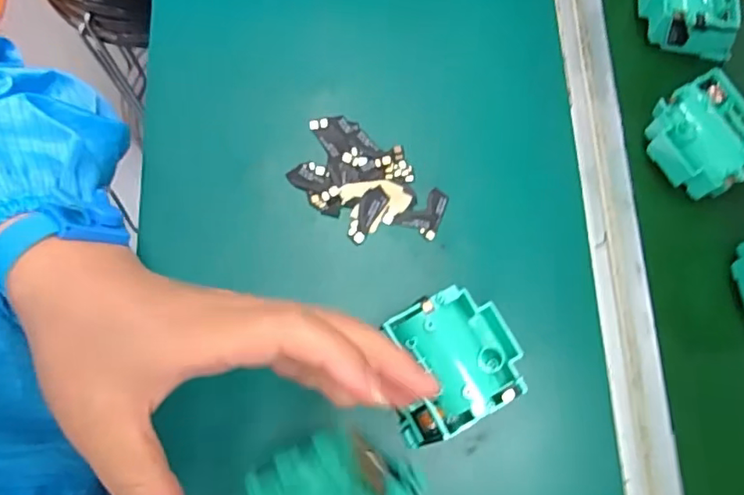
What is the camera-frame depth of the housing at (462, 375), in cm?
32.3
